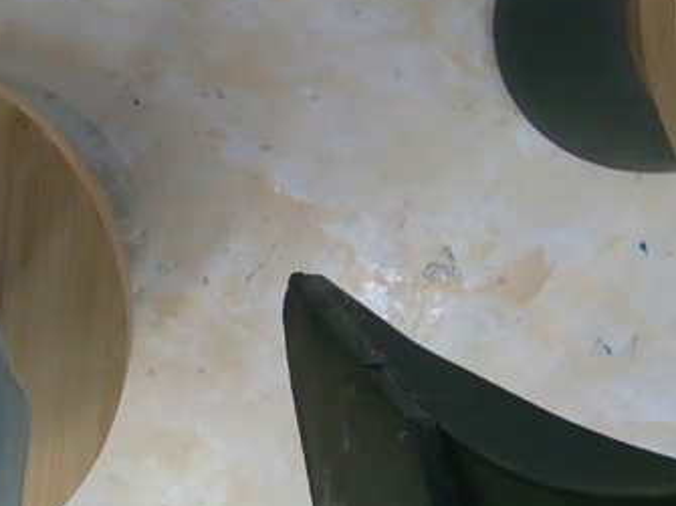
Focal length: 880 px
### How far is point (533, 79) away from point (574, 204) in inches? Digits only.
1.8

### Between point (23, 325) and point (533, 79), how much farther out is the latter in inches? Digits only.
3.8

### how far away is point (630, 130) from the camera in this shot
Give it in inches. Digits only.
10.0

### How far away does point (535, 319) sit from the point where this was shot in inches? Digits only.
11.9

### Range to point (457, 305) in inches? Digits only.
11.7

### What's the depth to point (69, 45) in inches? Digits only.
10.4

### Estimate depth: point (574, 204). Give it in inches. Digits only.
11.6

